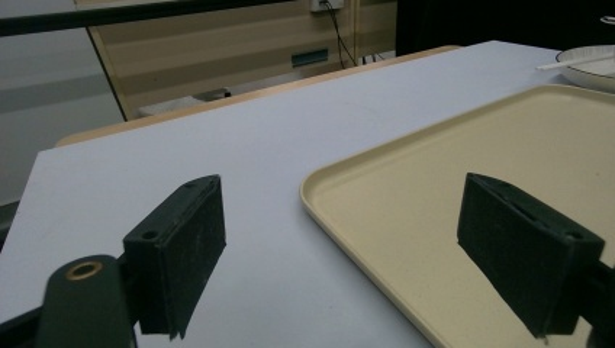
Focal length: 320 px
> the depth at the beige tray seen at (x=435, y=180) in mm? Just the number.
256
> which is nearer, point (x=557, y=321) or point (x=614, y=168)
point (x=557, y=321)
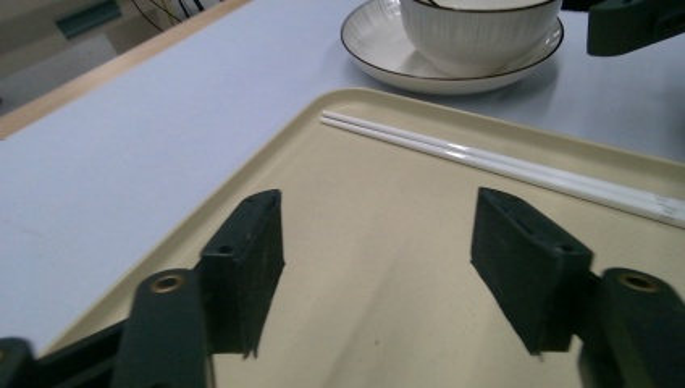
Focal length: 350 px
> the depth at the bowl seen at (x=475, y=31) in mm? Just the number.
223
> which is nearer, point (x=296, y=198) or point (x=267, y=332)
point (x=267, y=332)
